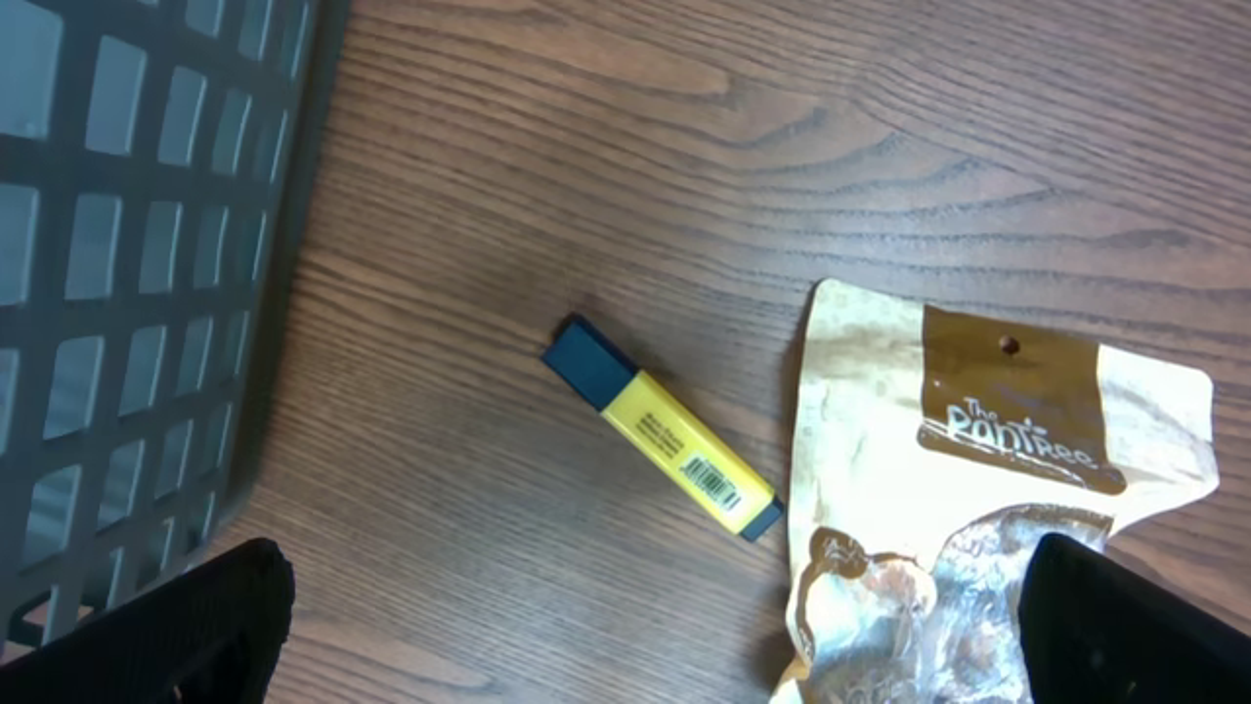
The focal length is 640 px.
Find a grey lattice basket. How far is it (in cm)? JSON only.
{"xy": [118, 294], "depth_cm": 16.3}
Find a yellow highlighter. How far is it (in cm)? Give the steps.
Location: (661, 456)
Opposite edges: (555, 331), (771, 527)
Apparent size = sqrt((771 - 555)**2 + (527 - 331)**2) = 292 px
Physical size ~ 11.8 cm
Depth = focal length * physical size / apparent size = 640 * 11.8 / 292 = 25.9 cm
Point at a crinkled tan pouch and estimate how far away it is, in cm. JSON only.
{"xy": [997, 470], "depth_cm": 22.4}
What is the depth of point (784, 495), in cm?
26.9
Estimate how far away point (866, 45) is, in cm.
24.3
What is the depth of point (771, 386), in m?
0.264
